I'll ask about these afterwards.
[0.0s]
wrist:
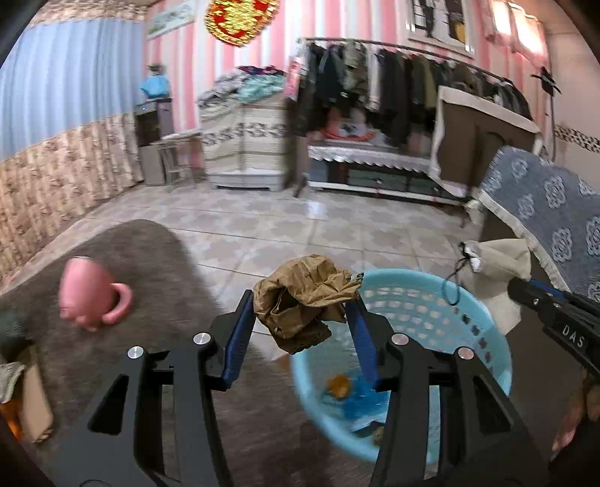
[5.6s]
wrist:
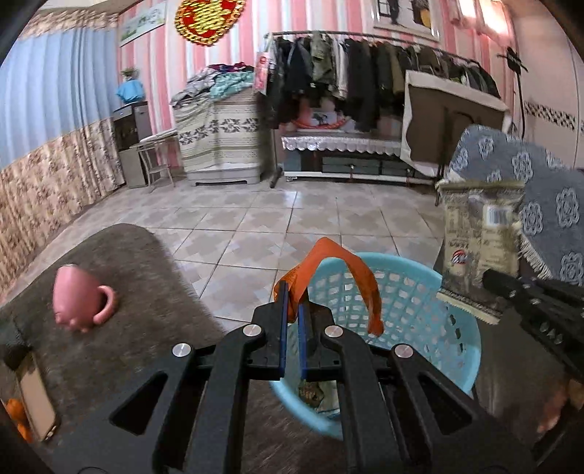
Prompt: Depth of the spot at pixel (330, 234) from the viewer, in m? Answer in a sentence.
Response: Looking through the camera, the spot at pixel (330, 234) is about 1.25 m away.

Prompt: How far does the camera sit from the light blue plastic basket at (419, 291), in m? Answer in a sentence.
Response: The scene depth at the light blue plastic basket at (419, 291) is 0.28 m.

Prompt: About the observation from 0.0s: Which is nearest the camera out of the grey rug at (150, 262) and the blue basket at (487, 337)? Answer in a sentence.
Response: When the grey rug at (150, 262) and the blue basket at (487, 337) are compared by distance to the camera, the closer is the blue basket.

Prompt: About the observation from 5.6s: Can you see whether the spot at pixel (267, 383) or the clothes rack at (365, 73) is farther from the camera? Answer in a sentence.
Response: In terms of distance to the camera, between the spot at pixel (267, 383) and the clothes rack at (365, 73) the larger belongs to the clothes rack at (365, 73).

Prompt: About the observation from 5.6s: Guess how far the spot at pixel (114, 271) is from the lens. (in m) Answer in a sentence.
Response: The distance between the lens and the spot at pixel (114, 271) is 0.26 m.

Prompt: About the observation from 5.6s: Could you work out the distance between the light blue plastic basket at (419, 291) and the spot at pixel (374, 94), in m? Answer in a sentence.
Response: The segment joining the light blue plastic basket at (419, 291) and the spot at pixel (374, 94) has a length of 1.59 m.

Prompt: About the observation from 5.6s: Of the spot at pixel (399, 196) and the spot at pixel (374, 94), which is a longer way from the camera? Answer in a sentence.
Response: Checking the spot at pixel (399, 196) against the spot at pixel (374, 94), the farther from the camera turns out to be the spot at pixel (399, 196).

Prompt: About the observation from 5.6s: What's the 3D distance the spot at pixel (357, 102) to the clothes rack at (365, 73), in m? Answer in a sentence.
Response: Measured point to point, the spot at pixel (357, 102) and the clothes rack at (365, 73) are 0.25 m apart.

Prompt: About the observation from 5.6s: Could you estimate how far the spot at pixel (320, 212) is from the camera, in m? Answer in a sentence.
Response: Seen from the camera, the spot at pixel (320, 212) lies at a depth of 1.47 m.

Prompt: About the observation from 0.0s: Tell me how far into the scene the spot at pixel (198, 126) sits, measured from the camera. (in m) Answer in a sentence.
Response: Looking through the camera, the spot at pixel (198, 126) is about 2.21 m away.

